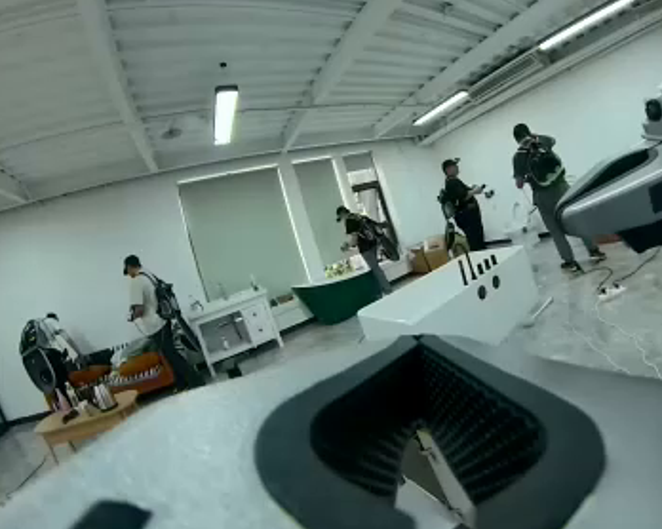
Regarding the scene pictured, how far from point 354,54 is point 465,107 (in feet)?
9.588

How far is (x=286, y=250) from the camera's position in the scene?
4.643 m

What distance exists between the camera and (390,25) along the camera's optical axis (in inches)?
78.52

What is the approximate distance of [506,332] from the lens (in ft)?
6.632

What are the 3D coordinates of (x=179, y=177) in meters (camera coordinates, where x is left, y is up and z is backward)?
(2.276, 1.171, -4.082)

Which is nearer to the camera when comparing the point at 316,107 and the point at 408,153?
the point at 316,107

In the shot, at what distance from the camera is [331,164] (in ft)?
16.040

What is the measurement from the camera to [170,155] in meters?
3.742

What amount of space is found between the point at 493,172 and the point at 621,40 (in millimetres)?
2938

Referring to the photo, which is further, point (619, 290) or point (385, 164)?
point (385, 164)

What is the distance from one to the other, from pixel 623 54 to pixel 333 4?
3737mm

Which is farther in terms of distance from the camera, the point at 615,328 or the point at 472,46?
the point at 472,46

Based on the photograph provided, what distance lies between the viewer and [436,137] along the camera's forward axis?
472.1 cm

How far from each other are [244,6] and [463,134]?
439.3 centimetres

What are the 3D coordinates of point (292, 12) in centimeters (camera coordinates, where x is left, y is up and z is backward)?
(40.9, 183.4, -168.2)

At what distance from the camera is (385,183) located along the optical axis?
5091 millimetres

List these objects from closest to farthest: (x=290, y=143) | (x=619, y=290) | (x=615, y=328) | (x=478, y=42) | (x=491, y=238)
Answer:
1. (x=615, y=328)
2. (x=619, y=290)
3. (x=478, y=42)
4. (x=290, y=143)
5. (x=491, y=238)

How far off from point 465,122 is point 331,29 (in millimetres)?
3350

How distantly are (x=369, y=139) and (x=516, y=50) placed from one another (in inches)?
115.03

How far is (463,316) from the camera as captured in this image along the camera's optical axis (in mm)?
1851

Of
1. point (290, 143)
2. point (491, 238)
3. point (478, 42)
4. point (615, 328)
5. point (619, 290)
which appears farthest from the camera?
point (491, 238)

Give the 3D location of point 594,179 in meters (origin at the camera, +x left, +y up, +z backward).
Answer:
(-0.199, 0.057, -0.154)

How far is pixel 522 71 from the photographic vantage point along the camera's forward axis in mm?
2719
